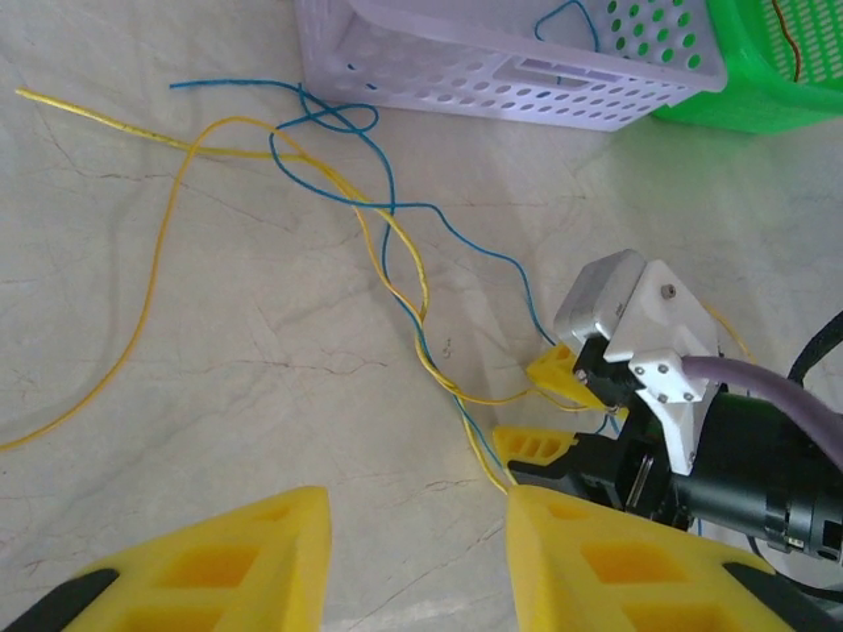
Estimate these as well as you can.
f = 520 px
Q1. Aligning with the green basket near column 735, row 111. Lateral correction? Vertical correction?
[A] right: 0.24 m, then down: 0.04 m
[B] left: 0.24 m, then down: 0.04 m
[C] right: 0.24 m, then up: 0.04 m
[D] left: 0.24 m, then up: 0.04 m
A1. [C]

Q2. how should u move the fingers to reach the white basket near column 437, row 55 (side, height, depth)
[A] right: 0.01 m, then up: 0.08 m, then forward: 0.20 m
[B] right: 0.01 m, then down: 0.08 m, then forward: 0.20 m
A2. [A]

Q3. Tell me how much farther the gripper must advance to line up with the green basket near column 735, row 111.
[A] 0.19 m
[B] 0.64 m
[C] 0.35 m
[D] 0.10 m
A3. [C]

